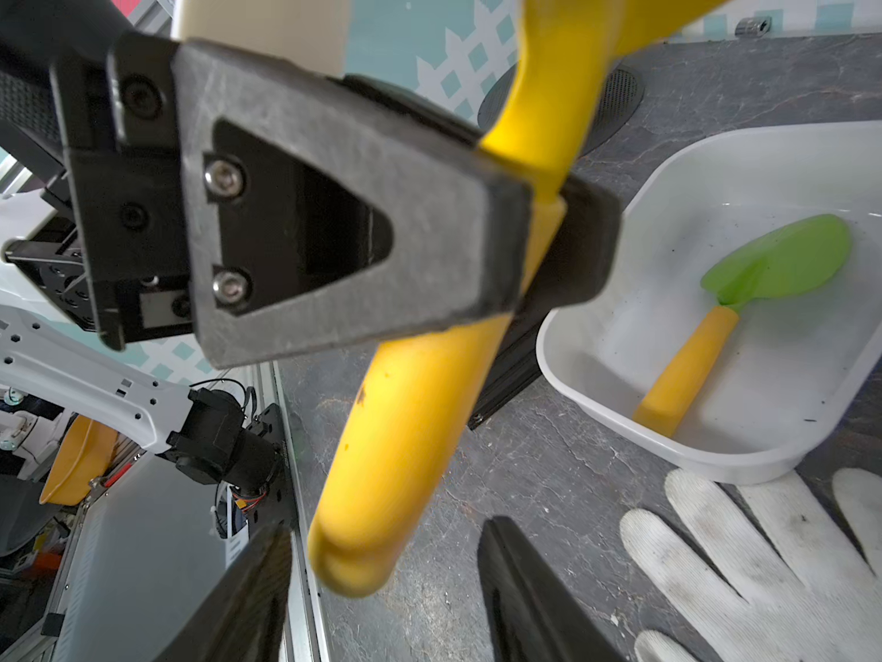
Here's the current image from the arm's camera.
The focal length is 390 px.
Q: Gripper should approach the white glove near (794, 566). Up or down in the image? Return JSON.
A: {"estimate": "down"}
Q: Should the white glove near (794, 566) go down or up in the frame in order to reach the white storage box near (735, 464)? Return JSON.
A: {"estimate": "up"}
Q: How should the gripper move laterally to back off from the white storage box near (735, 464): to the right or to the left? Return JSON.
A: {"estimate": "left"}
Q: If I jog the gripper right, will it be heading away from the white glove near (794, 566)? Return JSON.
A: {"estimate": false}
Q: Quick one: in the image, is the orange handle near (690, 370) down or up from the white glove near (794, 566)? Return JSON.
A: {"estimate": "up"}
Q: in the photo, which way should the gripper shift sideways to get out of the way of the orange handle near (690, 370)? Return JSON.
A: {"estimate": "left"}
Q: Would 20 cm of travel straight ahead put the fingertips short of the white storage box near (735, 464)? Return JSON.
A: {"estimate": false}
